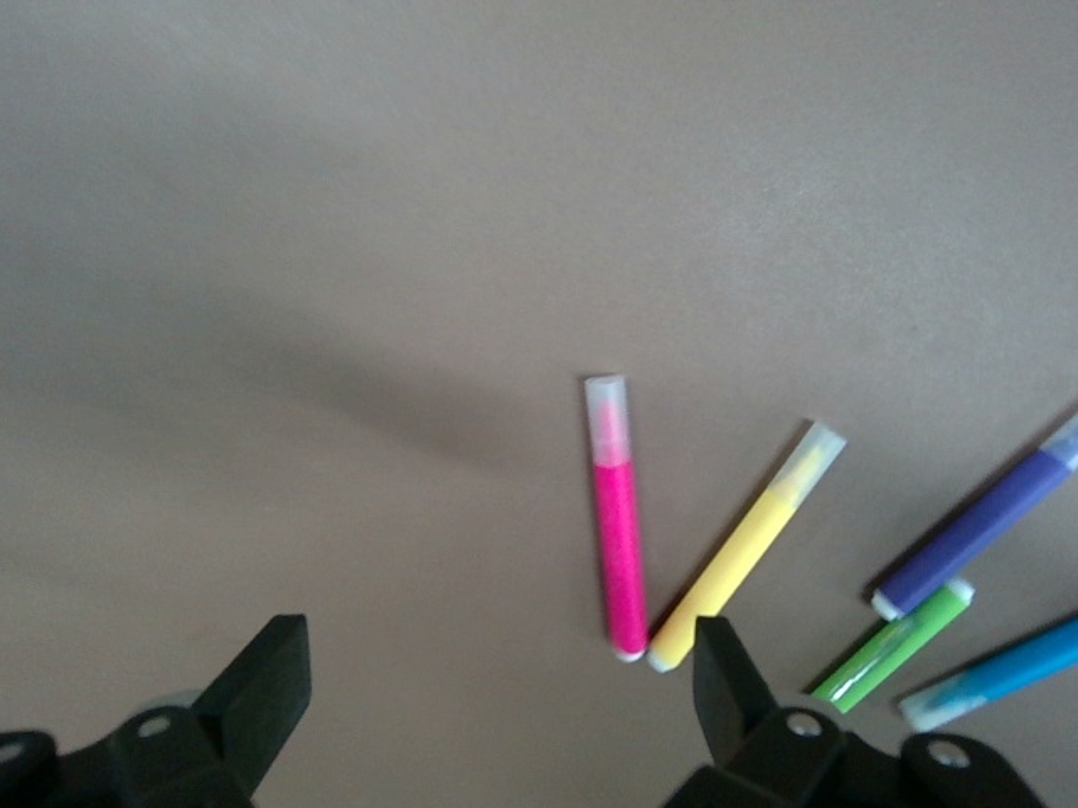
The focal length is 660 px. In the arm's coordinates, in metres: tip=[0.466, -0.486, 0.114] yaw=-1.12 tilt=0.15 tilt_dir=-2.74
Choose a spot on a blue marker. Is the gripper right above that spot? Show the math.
Blue marker: at (1035, 478)
Going straight down, the gripper lands at: (521, 490)
Error right in the picture ≈ 0.213 m
Error up in the picture ≈ 0.005 m
Picture right, in the arm's axes = (cos(yaw), sin(yaw)) = (cos(-1.12), sin(-1.12)) = (0.436, -0.900)
Picture up, in the arm's axes = (-sin(yaw), cos(yaw)) = (0.900, 0.436)
Move = error right × picture right + error up × picture up = 0.213 × (0.436, -0.900) + 0.005 × (0.900, 0.436) = (0.097, -0.190) m
New position = tip + move = (0.466, -0.486) + (0.097, -0.190) = (0.563, -0.676) m
Length of the move = √(0.097² + (-0.190)²) = 0.213 m
Lined up (within 0.02 m)? 0.213 ≥ 0.02, so no
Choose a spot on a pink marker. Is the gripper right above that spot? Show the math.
Pink marker: at (603, 391)
Going straight down, the gripper lands at: (521, 490)
Error right in the picture ≈ 0.034 m
Error up in the picture ≈ 0.045 m
Picture right, in the arm's axes = (cos(yaw), sin(yaw)) = (cos(-1.12), sin(-1.12)) = (0.436, -0.900)
Picture up, in the arm's axes = (-sin(yaw), cos(yaw)) = (0.900, 0.436)
Move = error right × picture right + error up × picture up = 0.034 × (0.436, -0.900) + 0.045 × (0.900, 0.436) = (0.055, -0.011) m
New position = tip + move = (0.466, -0.486) + (0.055, -0.011) = (0.521, -0.497) m
Length of the move = √(0.055² + (-0.011)²) = 0.056 m
Lined up (within 0.02 m)? 0.056 ≥ 0.02, so no
